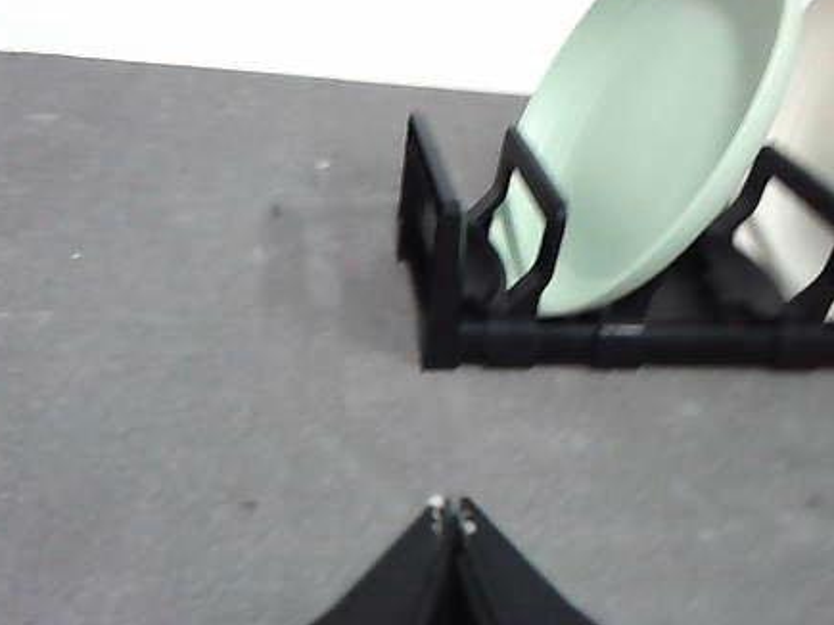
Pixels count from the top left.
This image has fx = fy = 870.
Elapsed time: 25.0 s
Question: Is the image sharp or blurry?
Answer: Somewhat blurry

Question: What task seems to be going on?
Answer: Handling dishes in a rack

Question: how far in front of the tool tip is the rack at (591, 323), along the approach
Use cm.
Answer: ~28 cm

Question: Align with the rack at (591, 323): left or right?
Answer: Right

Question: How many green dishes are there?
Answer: One

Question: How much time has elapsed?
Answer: 25.0 s

